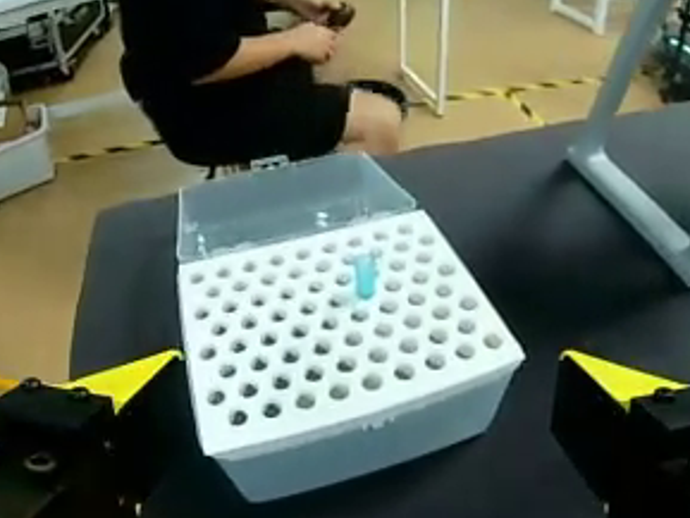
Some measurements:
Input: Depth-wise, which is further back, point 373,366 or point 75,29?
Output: point 75,29
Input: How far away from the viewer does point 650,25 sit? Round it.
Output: 0.3 m
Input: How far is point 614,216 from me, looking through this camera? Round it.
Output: 0.3 m
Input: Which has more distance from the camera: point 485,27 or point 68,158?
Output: point 485,27
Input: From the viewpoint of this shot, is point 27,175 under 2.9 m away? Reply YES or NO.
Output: YES
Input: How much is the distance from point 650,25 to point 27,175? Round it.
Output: 2.0 m
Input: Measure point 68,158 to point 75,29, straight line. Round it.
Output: 1.3 m
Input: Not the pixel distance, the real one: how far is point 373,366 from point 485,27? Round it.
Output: 3.1 m
